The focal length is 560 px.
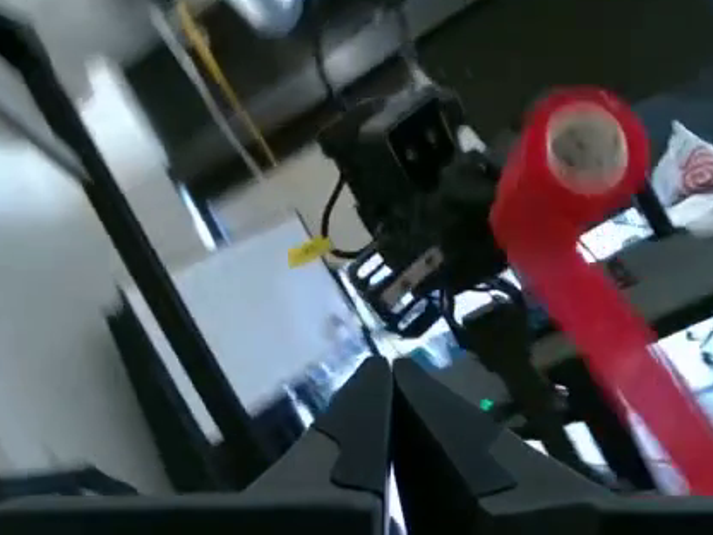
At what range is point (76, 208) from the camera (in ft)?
12.378

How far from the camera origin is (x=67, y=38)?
325.1cm

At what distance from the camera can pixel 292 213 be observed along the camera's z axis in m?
3.717

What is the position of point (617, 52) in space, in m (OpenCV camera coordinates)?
(1.521, -1.252, 3.290)

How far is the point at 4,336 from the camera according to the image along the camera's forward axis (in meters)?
2.897

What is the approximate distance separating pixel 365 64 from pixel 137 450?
9.037 feet

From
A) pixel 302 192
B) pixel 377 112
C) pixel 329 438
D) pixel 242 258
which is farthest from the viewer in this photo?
pixel 302 192

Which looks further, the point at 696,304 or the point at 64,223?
the point at 64,223

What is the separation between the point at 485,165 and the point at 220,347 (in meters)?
2.896

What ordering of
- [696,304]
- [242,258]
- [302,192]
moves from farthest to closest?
[302,192]
[242,258]
[696,304]

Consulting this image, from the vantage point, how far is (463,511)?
2.36 inches

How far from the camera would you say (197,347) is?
2.378 feet

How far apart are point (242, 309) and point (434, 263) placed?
299.7 centimetres

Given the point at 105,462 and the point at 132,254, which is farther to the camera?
the point at 105,462

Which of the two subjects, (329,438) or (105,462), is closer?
(329,438)

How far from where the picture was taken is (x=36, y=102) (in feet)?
2.361

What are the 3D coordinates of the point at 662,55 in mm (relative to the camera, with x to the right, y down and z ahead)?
(1766, -1222, 3266)

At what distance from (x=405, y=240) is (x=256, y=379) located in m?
2.943

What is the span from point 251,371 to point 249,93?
1.803m

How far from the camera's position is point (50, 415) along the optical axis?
9.535 ft

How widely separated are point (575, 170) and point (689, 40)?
12.171ft

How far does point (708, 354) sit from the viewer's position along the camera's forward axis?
114.88 inches

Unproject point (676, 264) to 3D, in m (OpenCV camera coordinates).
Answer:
(0.668, -0.004, 1.171)
